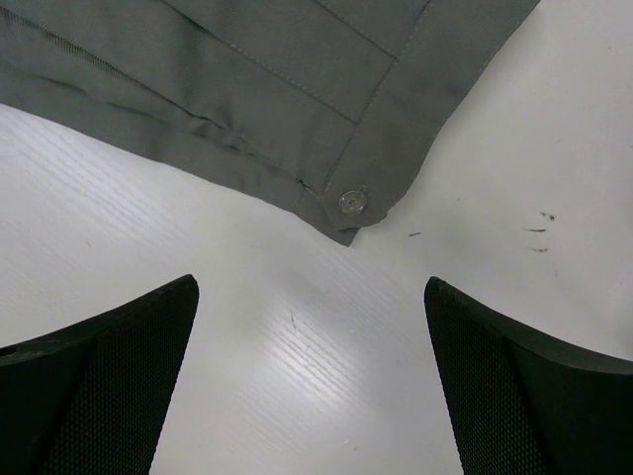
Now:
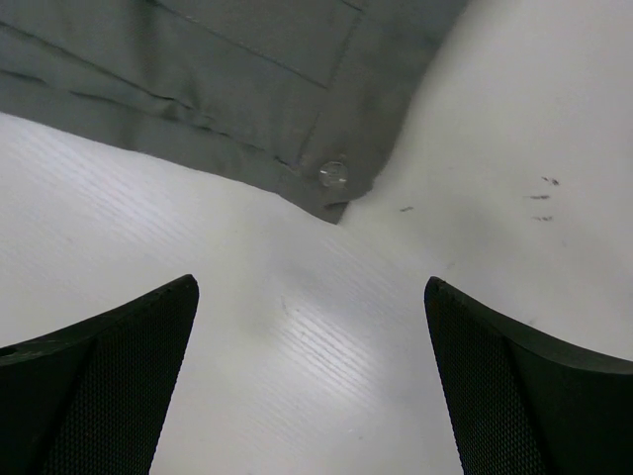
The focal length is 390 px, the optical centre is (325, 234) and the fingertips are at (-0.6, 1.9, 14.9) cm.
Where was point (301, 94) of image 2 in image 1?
[331, 126]
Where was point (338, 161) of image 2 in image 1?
[359, 191]
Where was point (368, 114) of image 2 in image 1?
[391, 151]
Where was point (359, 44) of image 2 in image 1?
[391, 87]
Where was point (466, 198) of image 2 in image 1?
[469, 228]
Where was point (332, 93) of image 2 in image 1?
[361, 129]
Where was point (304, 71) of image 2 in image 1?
[336, 106]
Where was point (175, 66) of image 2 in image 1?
[213, 89]
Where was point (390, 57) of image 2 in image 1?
[417, 102]
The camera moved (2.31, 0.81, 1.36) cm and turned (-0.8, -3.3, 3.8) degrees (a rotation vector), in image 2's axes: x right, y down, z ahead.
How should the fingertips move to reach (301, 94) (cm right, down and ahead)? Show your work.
In image 1: (331, 126)
Lens distortion: small
Corrected for the turn = (331, 126) rotated by (0.8, 3.3, -3.8) degrees = (346, 119)
Disparity in x = 346 − 301 = 45 px
Pixels from centre = 346 − 325 = 21 px
Depth = (focal length × move right − pixels from centre × move ahead) ÷ disparity = (390 × 2.31 − 21 × 1.36) ÷ 45 = (900.9 − 28.56) ÷ 45 = 872.34 ÷ 45 = 19.4 cm
Right of the camera = (x − centre x) × depth ÷ focal length = (301 − 325) × 19.4 ÷ 390 = -1.2 cm
Down from the camera = (y − centre y) × depth ÷ focal length = (94 − 234) × 19.4 ÷ 390 = -7.0 cm
From the fingertips = (right, down, depth) − fingertips = (-1.2, -7.0, 19.4) − (-0.6, 1.9, 14.9) = (-0.6, -8.9, 4.5) cm
Would closing now pinch that exact spot? no
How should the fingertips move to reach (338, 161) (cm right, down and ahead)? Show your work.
In image 1: (359, 191)
Lens distortion: small
Corrected for the turn = (359, 191) rotated by (0.8, 3.3, -3.8) degrees = (379, 182)
Disparity in x = 379 − 338 = 41 px
Pixels from centre = 379 − 325 = 54 px
Depth = (focal length × move right − pixels from centre × move ahead) ÷ disparity = (390 × 2.31 − 54 × 1.36) ÷ 41 = (900.9 − 73.44) ÷ 41 = 827.46 ÷ 41 = 20.2 cm
Right of the camera = (x − centre x) × depth ÷ focal length = (338 − 325) × 20.2 ÷ 390 = 0.7 cm
Down from the camera = (y − centre y) × depth ÷ focal length = (161 − 234) × 20.2 ÷ 390 = -3.8 cm
From the fingertips = (right, down, depth) − fingertips = (0.7, -3.8, 20.2) − (-0.6, 1.9, 14.9) = (1.3, -5.7, 5.3) cm
Would closing now pinch that exact spot? no
